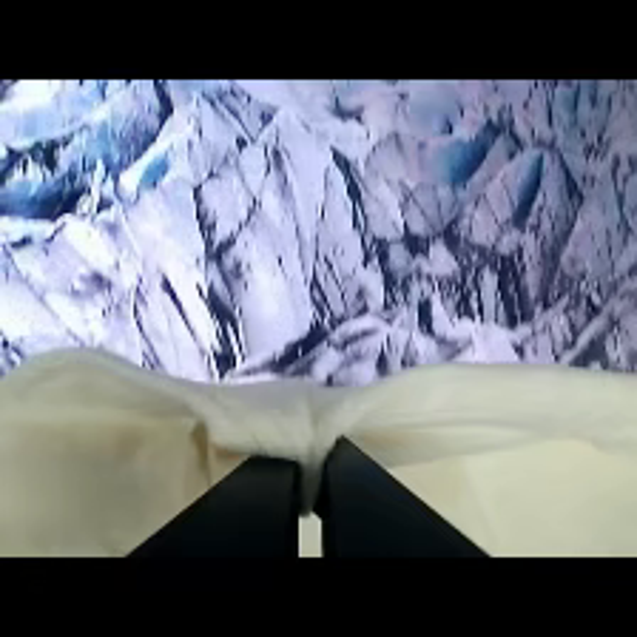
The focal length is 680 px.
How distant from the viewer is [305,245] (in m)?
0.309

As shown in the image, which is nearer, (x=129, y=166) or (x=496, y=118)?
(x=129, y=166)

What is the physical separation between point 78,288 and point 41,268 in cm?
1.5

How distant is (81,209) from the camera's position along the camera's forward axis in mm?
260

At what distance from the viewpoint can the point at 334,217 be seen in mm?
317

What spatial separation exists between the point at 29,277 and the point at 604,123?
35.5cm

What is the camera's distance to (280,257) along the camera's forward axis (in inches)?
11.87

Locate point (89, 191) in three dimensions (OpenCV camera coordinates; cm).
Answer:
(-8.0, -5.3, 26.2)

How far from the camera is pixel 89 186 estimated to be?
262mm

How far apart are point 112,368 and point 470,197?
0.685ft

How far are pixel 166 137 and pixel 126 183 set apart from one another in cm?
2.7

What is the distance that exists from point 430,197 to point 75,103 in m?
0.177

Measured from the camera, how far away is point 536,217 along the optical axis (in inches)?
15.20

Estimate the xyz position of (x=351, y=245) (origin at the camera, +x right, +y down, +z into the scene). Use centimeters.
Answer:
(2.5, -4.0, 32.1)

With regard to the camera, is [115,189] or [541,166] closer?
[115,189]

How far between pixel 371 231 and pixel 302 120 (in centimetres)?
6.1

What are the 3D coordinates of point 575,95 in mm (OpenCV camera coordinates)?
(168, -142, 413)

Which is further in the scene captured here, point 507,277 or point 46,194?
point 507,277

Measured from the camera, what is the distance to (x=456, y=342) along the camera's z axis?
35.1 centimetres

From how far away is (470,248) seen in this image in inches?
14.15

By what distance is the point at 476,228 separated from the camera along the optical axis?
0.363 metres
